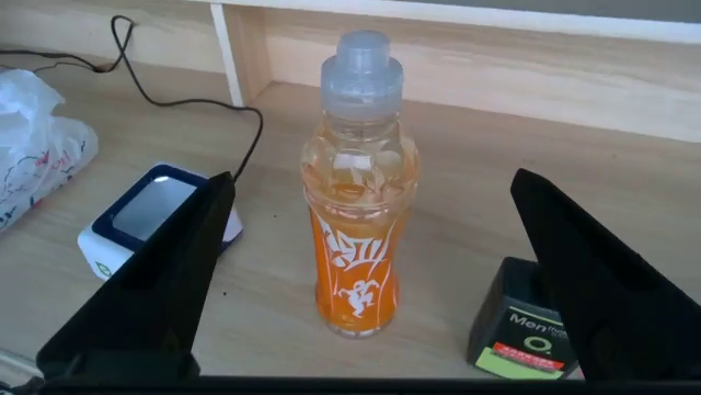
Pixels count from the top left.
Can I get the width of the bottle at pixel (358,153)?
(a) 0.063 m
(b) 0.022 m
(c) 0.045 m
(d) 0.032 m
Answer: (a)
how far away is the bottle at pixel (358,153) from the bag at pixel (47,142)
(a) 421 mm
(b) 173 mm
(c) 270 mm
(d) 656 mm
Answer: (a)
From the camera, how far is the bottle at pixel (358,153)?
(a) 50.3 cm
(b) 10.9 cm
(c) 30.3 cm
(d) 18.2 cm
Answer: (d)
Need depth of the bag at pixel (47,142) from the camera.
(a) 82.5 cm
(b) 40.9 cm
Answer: (b)
